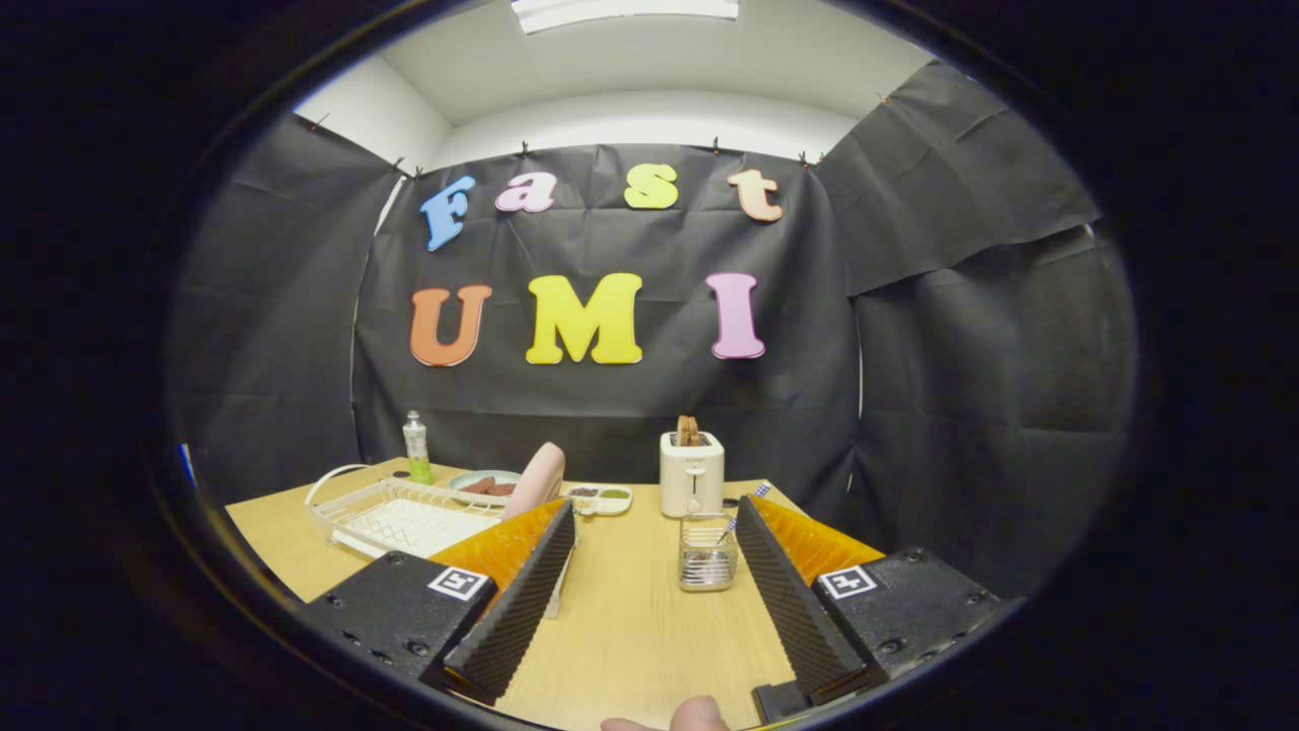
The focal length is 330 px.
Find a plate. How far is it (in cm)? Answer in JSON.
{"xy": [502, 475], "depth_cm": 75.3}
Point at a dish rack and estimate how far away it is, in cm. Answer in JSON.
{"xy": [408, 516], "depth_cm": 40.5}
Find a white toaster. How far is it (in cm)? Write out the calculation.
Location: (692, 465)
Endpoints: (660, 474), (723, 474)
Size in pixels = 723 − 660 = 63 px
True size ≈ 12.0 cm
Depth = focal length × true size ÷ size in pixels = 330 × 12.0 ÷ 63 = 62.9 cm
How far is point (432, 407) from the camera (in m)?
0.86
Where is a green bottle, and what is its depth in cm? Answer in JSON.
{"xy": [417, 435], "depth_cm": 60.4}
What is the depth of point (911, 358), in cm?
69.6
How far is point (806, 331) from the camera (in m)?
0.97
